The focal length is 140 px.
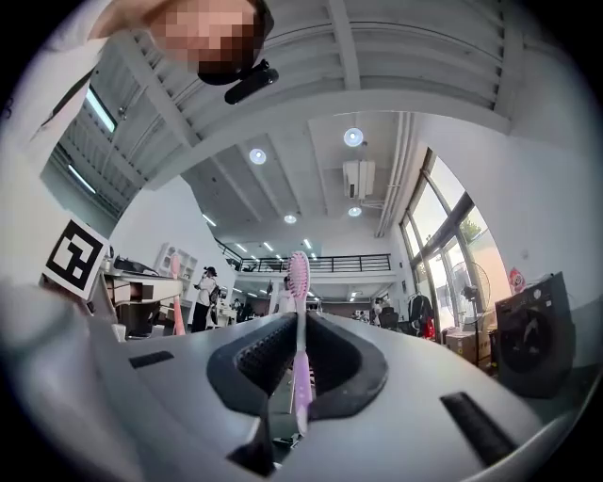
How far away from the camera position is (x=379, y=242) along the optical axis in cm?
603.0

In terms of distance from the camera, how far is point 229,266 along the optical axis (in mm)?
4677

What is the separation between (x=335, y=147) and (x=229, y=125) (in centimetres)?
423.6

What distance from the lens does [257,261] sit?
7.367m

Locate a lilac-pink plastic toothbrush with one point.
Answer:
(299, 283)

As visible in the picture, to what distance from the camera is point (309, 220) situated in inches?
285.67

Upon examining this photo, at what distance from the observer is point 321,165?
4937mm

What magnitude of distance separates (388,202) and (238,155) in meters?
5.990

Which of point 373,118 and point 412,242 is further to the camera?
point 412,242

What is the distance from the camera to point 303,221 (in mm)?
7316

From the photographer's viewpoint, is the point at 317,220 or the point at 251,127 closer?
the point at 251,127

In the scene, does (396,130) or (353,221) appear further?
(353,221)

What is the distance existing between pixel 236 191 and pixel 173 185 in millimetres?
3317

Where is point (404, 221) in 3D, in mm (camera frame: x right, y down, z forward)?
(4055, -811, 4891)

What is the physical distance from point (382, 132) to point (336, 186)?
2.741 m

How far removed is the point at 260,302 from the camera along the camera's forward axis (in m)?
7.971

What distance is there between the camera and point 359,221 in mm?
6656

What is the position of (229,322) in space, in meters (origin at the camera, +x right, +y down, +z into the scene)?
(-2.447, 2.707, 4.106)
